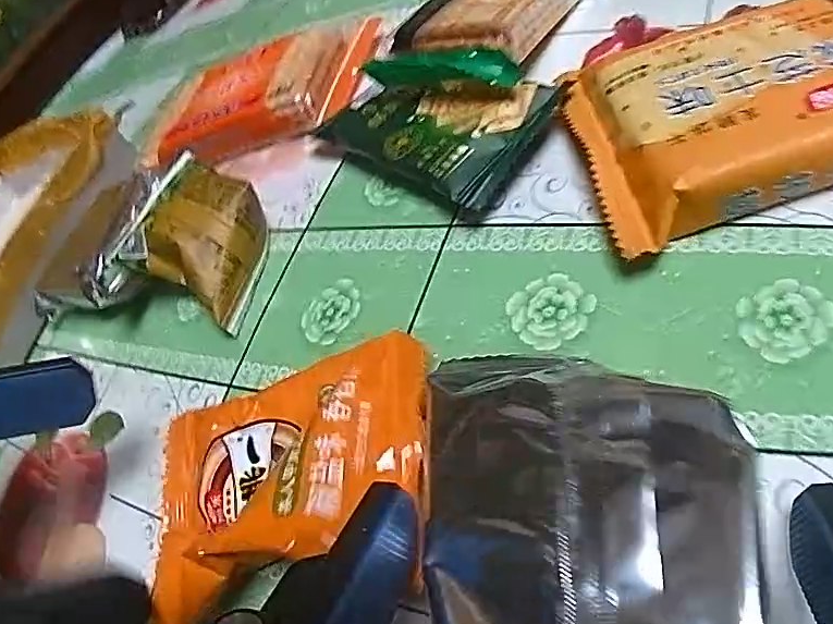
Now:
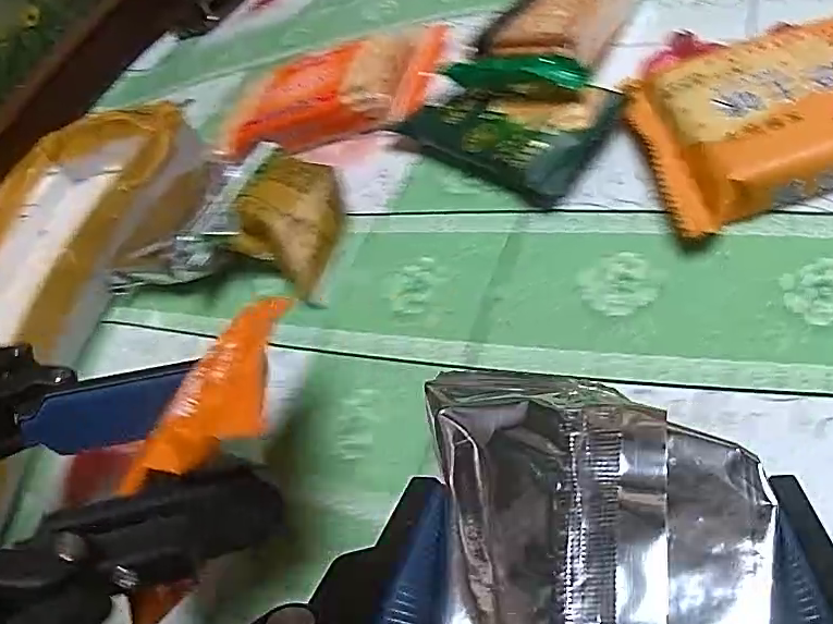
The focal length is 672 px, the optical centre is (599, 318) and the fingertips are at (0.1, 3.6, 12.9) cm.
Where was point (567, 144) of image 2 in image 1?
[497, 148]
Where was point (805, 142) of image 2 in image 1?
[763, 142]
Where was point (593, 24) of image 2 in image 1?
[531, 11]
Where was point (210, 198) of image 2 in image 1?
[133, 215]
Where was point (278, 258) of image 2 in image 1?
[191, 283]
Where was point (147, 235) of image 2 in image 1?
[72, 254]
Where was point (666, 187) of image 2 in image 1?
[604, 198]
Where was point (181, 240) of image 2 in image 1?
[101, 261]
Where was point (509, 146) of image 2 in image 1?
[433, 152]
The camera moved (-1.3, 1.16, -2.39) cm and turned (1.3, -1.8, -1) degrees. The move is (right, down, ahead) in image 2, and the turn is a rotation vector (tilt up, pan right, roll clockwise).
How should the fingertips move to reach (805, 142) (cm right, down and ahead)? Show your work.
Match in image 1: (763, 142)
Lens distortion: too large to triangulate
Depth by eye ≈ 17.9 cm
Right of the camera ≈ 5.8 cm
Down from the camera ≈ -5.0 cm
From the fingertips = (right, down, depth) − fingertips = (5.8, -5.0, 17.9) − (0.1, 3.6, 12.9) = (5.7, -8.6, 5.0) cm
Between the fingers? no
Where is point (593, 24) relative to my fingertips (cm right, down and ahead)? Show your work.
Match in image 1: (531, 11)
Lens distortion: too large to triangulate
Depth by eye ≈ 23.4 cm
Right of the camera ≈ -0.2 cm
Down from the camera ≈ -11.0 cm
From the fingertips = (right, down, depth) − fingertips = (-0.2, -11.0, 23.4) − (0.1, 3.6, 12.9) = (-0.3, -14.6, 10.5) cm
Between the fingers? no
